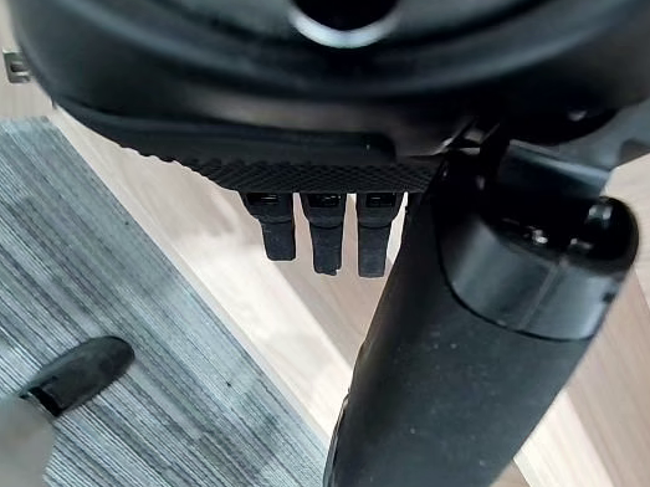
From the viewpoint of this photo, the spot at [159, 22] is 4.4 cm away.
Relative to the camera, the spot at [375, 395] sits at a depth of 7.0 cm.
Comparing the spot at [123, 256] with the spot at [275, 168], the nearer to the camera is the spot at [275, 168].
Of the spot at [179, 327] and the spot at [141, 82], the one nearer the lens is the spot at [141, 82].
